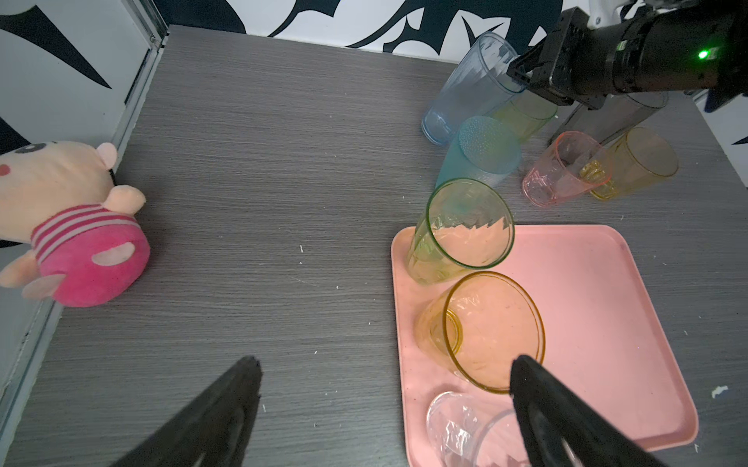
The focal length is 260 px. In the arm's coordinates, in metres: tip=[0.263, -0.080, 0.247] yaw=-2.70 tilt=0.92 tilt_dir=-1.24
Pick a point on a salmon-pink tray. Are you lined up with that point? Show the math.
Salmon-pink tray: pixel (586, 302)
Spot straight below the gripper: (350, 362)
Error right in the picture ≈ 0.334 m
Error up in the picture ≈ 0.066 m
Picture right, in the arm's axes = (cos(yaw), sin(yaw)) = (cos(-2.70), sin(-2.70)) = (-0.904, -0.427)
Picture up, in the arm's axes = (-sin(yaw), cos(yaw)) = (0.427, -0.904)
Move = error right × picture right + error up × picture up = 0.334 × (-0.904, -0.427) + 0.066 × (0.427, -0.904) = (-0.274, -0.202) m
Goal = tip + move = (0.263, -0.080) + (-0.274, -0.202) = (-0.011, -0.282) m
Length of the move = √((-0.274)² + (-0.202)²) = 0.340 m
Lined up (within 0.02 m)? 0.340 ≥ 0.02, so no
